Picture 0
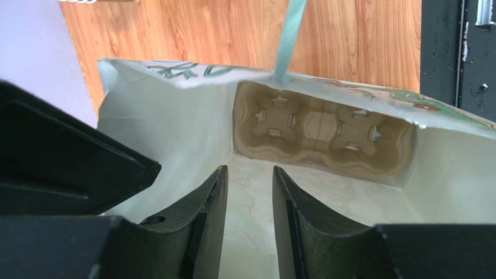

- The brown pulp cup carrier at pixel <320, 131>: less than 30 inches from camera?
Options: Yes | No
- Yes
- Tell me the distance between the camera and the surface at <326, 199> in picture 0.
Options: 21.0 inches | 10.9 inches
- 10.9 inches
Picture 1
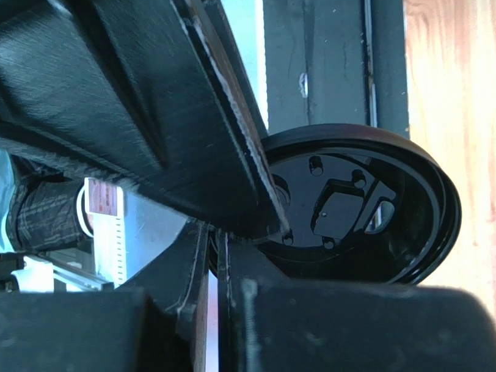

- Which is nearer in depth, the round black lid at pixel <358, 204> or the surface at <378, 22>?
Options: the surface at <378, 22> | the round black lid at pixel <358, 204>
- the round black lid at pixel <358, 204>
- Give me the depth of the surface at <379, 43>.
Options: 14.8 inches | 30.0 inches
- 14.8 inches
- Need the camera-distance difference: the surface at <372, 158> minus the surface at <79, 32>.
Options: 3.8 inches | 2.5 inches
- 2.5 inches
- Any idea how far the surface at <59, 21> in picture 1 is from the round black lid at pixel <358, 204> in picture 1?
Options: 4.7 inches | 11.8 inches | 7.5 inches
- 4.7 inches
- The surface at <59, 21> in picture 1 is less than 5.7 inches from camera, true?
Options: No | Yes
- Yes
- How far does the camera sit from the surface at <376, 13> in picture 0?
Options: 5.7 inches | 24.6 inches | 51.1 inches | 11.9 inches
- 11.9 inches
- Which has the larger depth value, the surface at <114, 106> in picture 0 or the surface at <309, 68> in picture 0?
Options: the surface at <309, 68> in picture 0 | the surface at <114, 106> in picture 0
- the surface at <309, 68> in picture 0
